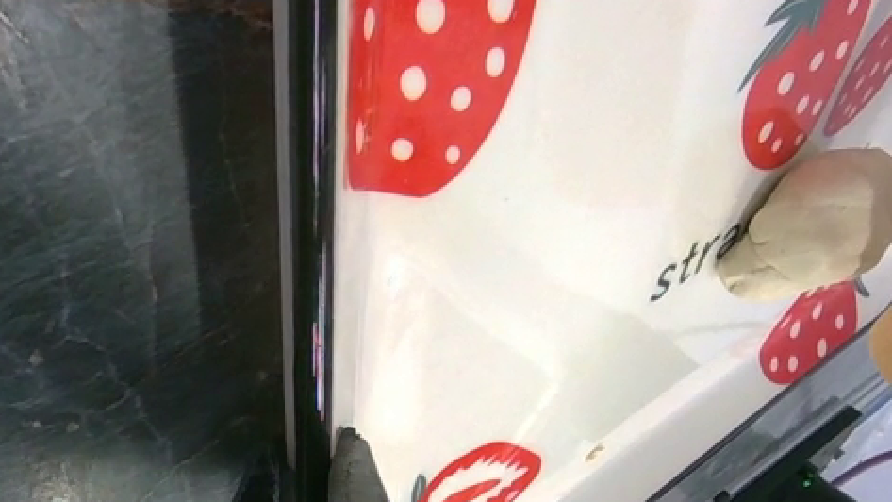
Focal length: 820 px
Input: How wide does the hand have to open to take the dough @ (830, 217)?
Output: 3.3 centimeters
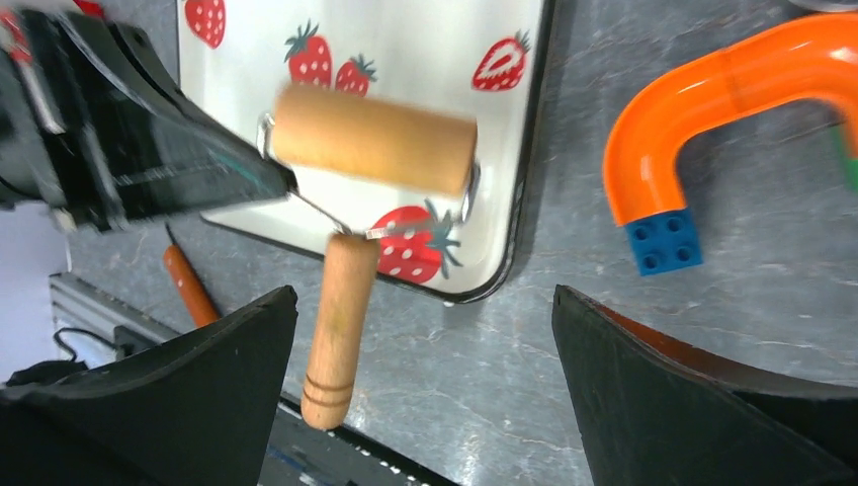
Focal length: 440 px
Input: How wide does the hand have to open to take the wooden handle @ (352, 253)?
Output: 2.5 centimeters
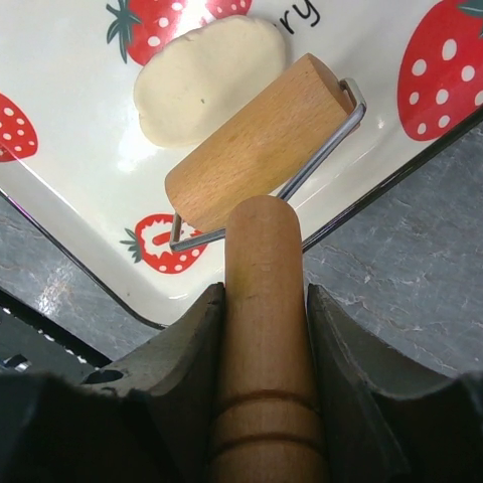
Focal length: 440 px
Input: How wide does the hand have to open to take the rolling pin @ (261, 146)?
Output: 3.7 centimeters
